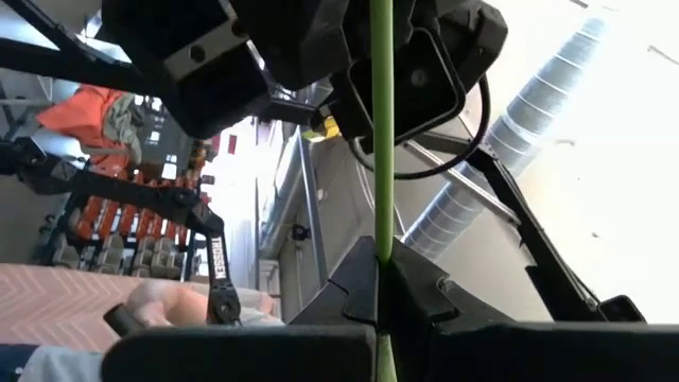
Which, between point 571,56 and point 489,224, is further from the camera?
point 489,224

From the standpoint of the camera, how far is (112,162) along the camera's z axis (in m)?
2.540

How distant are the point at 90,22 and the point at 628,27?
13.242ft

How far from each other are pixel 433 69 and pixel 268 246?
16.901 ft

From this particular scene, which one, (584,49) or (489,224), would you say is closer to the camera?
(584,49)

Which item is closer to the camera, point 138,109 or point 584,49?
point 584,49

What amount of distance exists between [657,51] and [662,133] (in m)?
0.353

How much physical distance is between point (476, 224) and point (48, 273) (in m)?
2.484

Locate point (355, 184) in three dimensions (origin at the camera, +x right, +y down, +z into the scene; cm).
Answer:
(15.4, -11.5, 385.8)

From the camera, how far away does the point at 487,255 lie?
2.192 meters

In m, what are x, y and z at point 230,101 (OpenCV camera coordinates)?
(-0.048, -0.040, 0.149)

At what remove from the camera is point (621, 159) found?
5.187 ft

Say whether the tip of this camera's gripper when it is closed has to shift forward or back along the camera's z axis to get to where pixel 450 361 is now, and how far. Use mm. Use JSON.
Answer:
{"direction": "back", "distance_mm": 60}

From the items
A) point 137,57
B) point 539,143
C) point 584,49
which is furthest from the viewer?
point 539,143

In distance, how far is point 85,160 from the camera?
8.116 ft

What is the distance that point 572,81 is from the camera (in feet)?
4.981

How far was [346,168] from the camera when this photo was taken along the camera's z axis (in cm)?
411.6

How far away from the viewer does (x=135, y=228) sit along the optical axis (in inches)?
131.86

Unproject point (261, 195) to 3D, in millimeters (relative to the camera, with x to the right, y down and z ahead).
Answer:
(-1169, 20, 4989)

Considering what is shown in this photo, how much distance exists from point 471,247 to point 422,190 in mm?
690

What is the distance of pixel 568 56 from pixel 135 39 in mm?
1839

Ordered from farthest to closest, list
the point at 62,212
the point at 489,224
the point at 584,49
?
the point at 62,212 > the point at 489,224 > the point at 584,49

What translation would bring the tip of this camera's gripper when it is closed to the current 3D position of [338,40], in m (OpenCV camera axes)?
(-0.011, -0.073, 0.011)

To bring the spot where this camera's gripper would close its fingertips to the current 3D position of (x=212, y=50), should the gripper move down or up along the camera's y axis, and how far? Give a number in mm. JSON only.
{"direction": "up", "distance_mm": 79}

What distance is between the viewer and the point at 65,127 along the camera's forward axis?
6.823 ft

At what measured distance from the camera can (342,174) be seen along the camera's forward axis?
420.0cm

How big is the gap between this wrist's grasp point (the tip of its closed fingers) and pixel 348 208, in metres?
3.823
